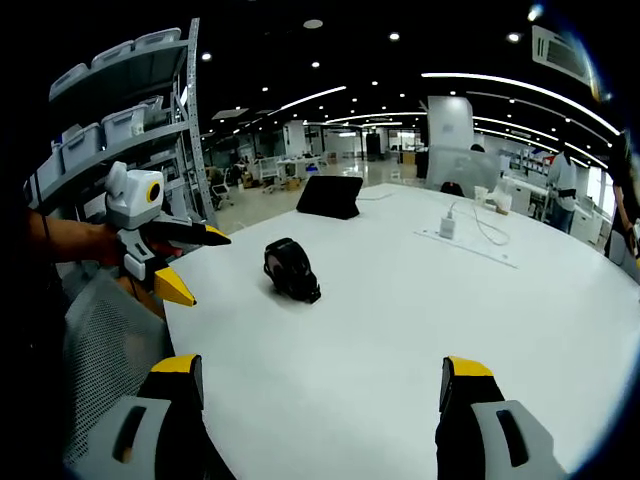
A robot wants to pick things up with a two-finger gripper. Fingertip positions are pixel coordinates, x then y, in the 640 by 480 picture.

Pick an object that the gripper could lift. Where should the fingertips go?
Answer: [[263, 268], [315, 257]]

